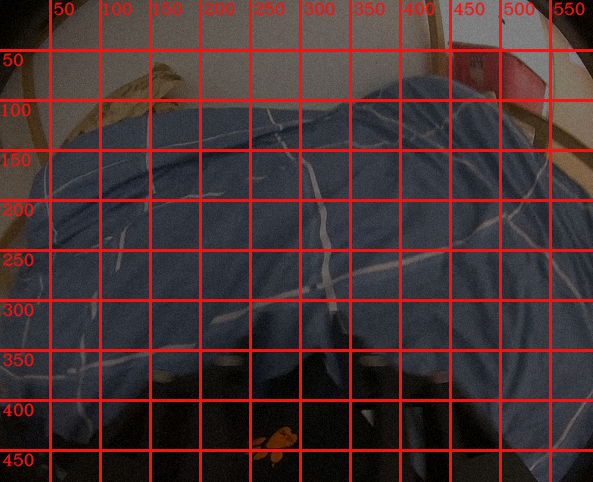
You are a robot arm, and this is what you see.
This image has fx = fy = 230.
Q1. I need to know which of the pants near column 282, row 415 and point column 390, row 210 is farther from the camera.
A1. Point column 390, row 210

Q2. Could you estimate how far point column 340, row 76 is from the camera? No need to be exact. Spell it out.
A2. Sixty-five centimetres

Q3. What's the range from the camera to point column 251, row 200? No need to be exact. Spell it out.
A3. Twenty-seven centimetres

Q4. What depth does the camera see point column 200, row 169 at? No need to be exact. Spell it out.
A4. Forty-five centimetres

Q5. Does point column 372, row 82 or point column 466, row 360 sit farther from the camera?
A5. Point column 372, row 82

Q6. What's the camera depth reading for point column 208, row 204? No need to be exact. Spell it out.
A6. Thirty-three centimetres

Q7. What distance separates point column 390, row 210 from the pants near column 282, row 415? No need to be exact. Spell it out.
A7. Twenty-six centimetres

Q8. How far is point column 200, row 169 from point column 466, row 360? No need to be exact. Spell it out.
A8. Fifty-five centimetres

